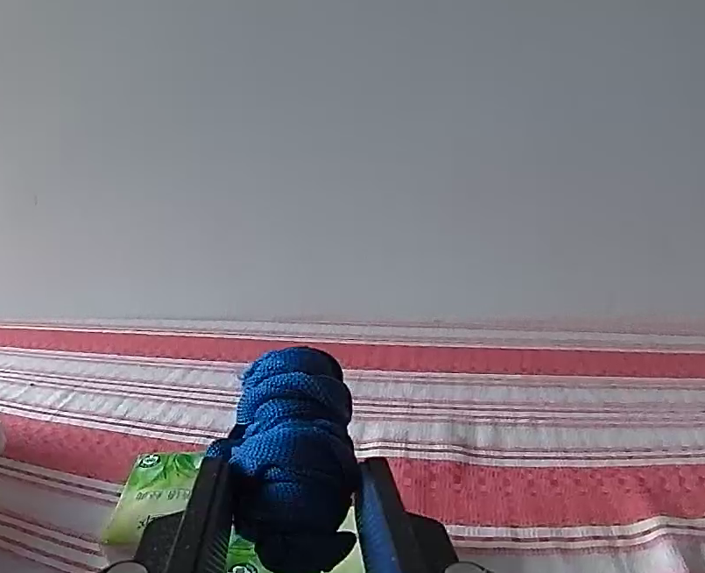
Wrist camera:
the surface at (223, 310) z distance from camera (millimetres): 526
sensor-to-surface at (382, 30) distance (millimetres): 434
the surface at (684, 83) distance from lens (millimetres): 415
the surface at (524, 348) z distance from camera (millimetres): 442
range to the surface at (506, 373) (millimetres): 398
